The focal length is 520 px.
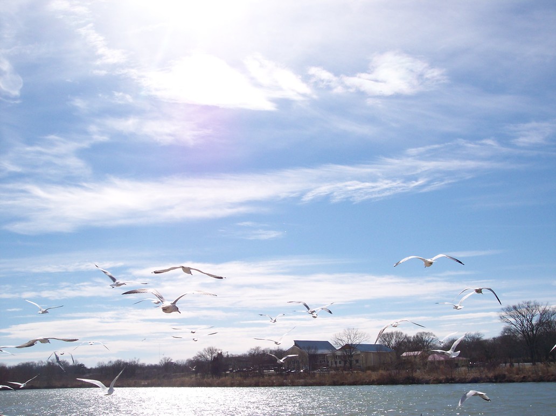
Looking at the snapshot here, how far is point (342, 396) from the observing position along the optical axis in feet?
195

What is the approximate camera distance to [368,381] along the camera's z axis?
7550cm

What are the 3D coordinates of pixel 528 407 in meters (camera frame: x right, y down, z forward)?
(18.92, 15.04, 39.03)

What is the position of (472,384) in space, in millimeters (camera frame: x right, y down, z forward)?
(24019, 21854, 63969)

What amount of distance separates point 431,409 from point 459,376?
28.7m

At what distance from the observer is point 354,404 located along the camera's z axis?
162ft

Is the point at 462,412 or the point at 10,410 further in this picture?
the point at 10,410

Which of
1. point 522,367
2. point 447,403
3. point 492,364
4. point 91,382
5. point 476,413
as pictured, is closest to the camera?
point 91,382

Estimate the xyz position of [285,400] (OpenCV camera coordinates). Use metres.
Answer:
(0.91, 22.57, 60.53)

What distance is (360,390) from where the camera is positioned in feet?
219

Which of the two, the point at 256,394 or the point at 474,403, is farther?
the point at 256,394

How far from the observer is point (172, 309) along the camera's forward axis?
16688 mm

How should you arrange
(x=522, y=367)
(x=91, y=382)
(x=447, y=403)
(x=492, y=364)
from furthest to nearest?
(x=492, y=364)
(x=522, y=367)
(x=447, y=403)
(x=91, y=382)

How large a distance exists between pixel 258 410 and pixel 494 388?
84.0ft

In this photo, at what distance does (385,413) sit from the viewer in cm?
4059

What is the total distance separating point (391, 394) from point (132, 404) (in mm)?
41022

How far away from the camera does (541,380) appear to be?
60.8 metres

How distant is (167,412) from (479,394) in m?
49.9

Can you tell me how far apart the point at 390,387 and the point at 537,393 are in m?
23.9

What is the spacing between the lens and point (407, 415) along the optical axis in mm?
37656

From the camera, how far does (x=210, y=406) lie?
212 ft

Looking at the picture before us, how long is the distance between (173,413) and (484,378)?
38221 mm
